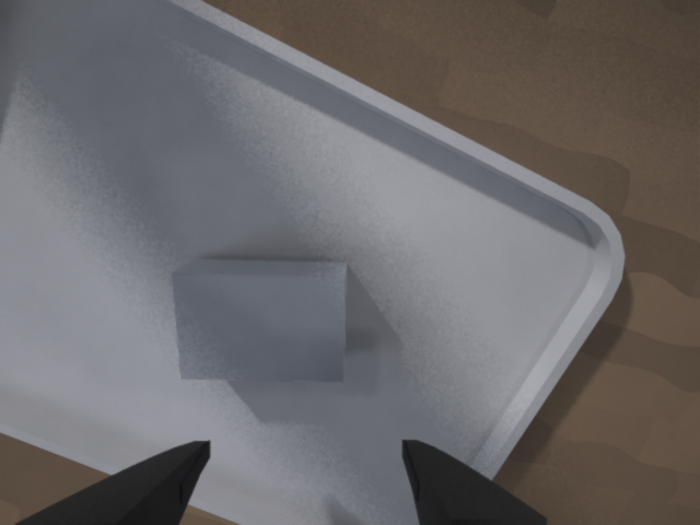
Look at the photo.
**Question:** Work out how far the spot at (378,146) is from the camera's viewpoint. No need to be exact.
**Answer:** About 0.15 m.

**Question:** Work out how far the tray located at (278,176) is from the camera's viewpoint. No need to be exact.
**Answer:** About 0.15 m.

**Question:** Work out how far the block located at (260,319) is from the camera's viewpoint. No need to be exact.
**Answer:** About 0.14 m.

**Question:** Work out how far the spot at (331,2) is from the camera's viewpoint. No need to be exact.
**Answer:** About 0.14 m.

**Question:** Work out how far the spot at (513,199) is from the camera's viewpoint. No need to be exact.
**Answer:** About 0.16 m.

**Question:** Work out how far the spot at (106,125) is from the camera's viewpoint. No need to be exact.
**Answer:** About 0.15 m.

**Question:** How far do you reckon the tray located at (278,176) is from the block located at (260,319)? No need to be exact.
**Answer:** About 0.06 m.

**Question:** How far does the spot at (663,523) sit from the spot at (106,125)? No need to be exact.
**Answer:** About 0.32 m.

